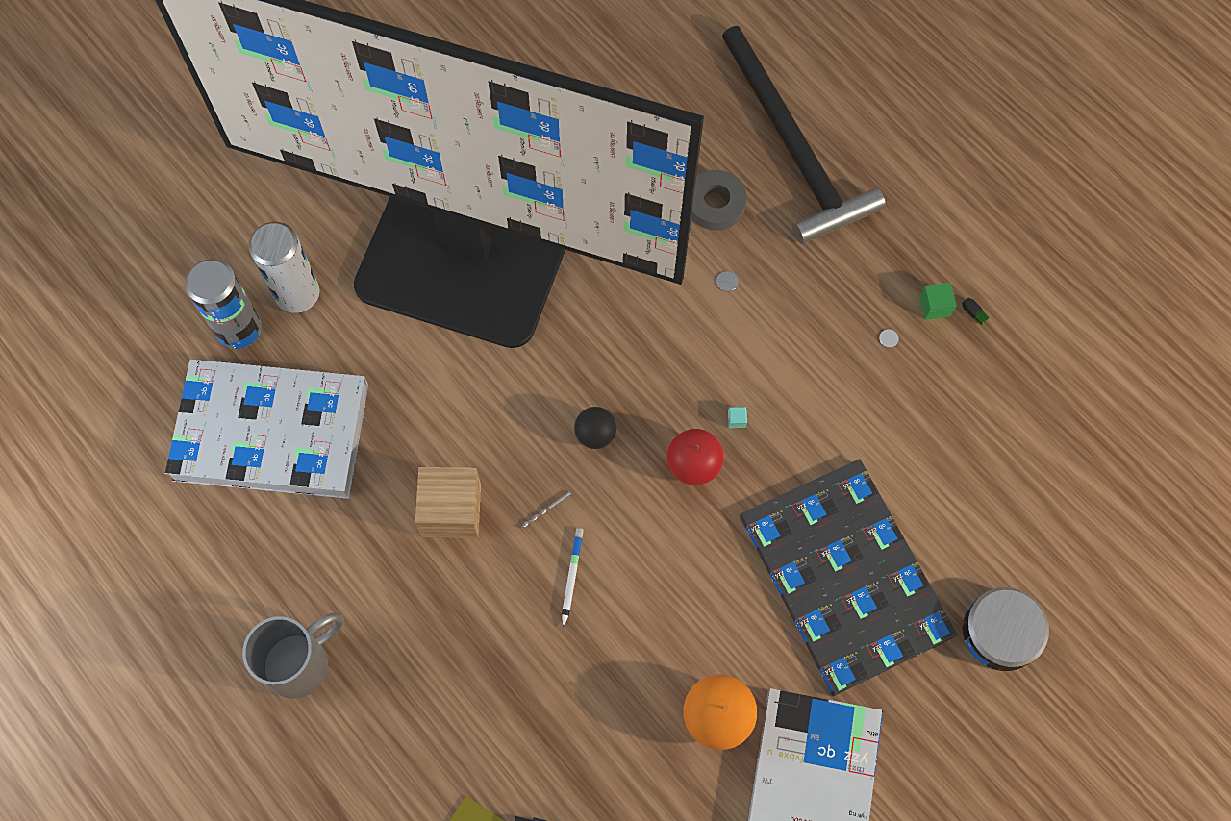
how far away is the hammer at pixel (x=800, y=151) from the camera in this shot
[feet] Around 6 ft
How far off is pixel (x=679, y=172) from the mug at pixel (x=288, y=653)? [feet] Around 2 ft
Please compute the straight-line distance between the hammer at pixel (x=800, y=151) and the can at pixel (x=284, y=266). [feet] Around 2 ft
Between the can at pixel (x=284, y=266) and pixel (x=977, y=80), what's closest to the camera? The can at pixel (x=284, y=266)
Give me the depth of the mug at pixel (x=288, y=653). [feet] Around 5 ft
